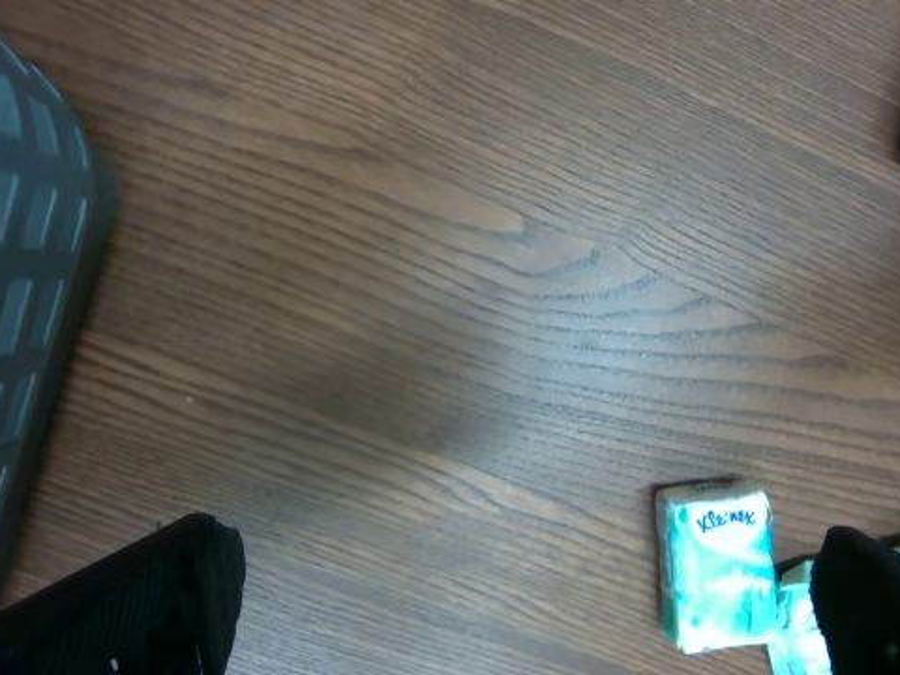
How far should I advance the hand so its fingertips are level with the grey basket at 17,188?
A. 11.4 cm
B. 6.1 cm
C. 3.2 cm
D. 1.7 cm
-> A
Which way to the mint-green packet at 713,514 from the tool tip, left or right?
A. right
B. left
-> A
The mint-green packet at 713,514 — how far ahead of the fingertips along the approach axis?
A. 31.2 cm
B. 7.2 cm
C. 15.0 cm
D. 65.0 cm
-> C
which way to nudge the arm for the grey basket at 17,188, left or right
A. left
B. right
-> A
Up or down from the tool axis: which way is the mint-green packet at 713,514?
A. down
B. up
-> A
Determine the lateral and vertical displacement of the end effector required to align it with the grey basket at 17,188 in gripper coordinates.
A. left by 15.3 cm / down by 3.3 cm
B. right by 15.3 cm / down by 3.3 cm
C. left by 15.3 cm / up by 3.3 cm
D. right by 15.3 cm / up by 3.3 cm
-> C
